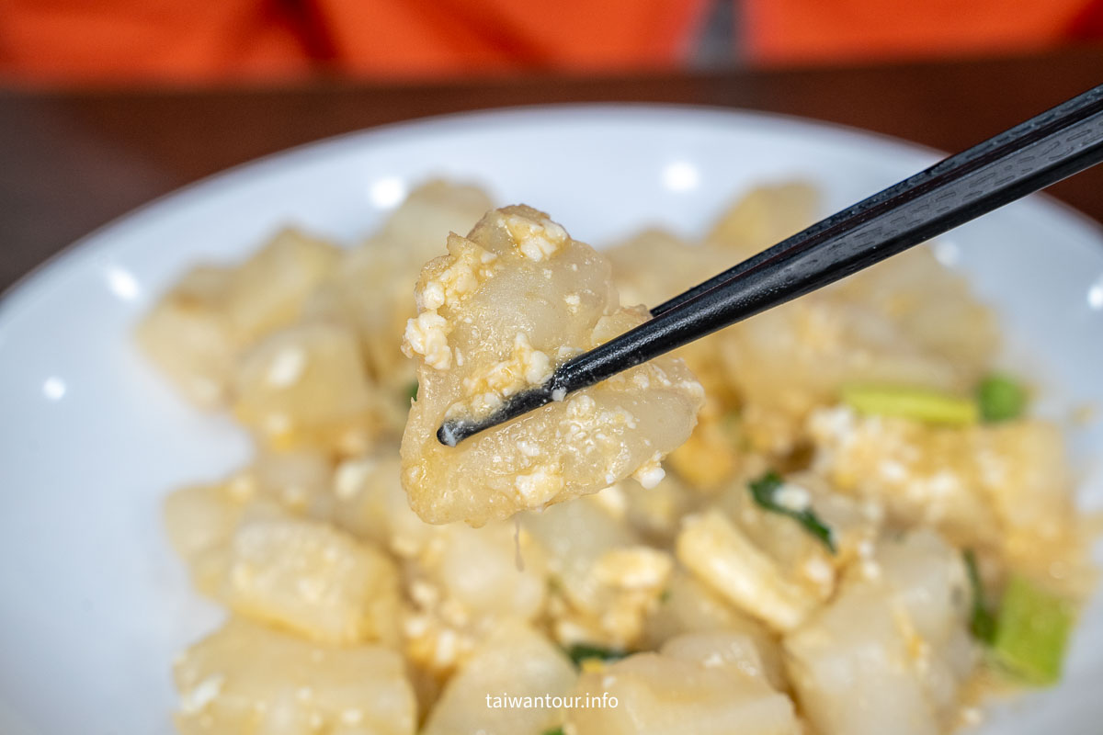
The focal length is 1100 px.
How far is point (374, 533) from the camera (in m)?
0.180
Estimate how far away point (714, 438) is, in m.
0.199
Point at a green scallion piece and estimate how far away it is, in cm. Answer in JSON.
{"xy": [911, 403], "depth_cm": 18.9}
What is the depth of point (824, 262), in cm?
11.4
